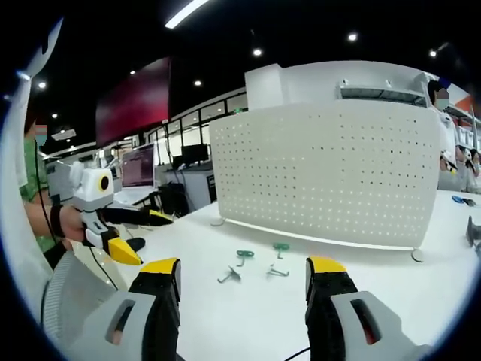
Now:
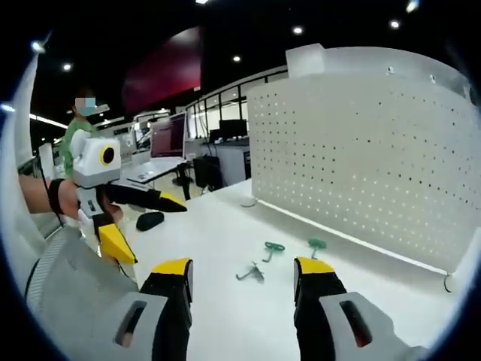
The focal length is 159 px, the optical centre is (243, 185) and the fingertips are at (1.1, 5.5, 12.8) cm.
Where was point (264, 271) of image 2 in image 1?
[241, 273]
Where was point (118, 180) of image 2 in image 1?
[112, 203]
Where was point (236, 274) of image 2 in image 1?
[217, 278]
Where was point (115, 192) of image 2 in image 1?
[111, 214]
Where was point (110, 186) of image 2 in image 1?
[106, 210]
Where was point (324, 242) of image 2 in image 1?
[287, 244]
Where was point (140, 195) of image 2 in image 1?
[132, 215]
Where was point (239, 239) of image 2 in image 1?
[214, 252]
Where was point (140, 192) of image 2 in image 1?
[133, 212]
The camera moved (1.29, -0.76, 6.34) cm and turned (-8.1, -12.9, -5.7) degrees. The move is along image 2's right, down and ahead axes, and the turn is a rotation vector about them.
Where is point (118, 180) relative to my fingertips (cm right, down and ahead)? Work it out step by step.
In image 1: (112, 203)
Lens distortion: too large to triangulate
Depth by eye ≈ 19.5 cm
Right of the camera ≈ -19.8 cm
Down from the camera ≈ -0.9 cm
From the fingertips = (right, down, depth) - fingertips = (-19.8, -0.9, 19.5) - (1.1, 5.5, 12.8) = (-20.9, -6.4, 6.7) cm
Between the fingers? no
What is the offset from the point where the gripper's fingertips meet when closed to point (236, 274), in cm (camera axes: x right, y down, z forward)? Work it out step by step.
In image 1: (217, 278)
Lens distortion: too large to triangulate
Depth by eye ≈ 26.3 cm
Right of the camera ≈ -1.3 cm
Down from the camera ≈ 16.4 cm
From the fingertips = (right, down, depth) - fingertips = (-1.3, 16.4, 26.3) - (1.1, 5.5, 12.8) = (-2.4, 10.9, 13.5) cm
Between the fingers? no
